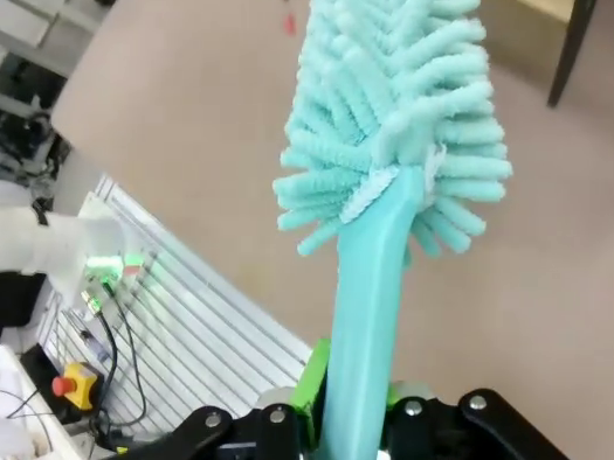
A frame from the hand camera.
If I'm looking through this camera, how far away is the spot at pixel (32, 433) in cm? Looks like 67.7 cm.
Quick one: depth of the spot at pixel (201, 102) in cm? Approximately 57.3 cm.
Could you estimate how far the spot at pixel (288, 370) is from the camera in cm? The spot at pixel (288, 370) sits about 61.1 cm away.
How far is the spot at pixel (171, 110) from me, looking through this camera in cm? It's about 59.4 cm away.
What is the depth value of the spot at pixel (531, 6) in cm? About 27.7 cm from the camera.
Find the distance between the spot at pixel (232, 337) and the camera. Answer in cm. Looks like 65.4 cm.
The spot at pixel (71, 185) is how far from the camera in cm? Roughly 194.0 cm.
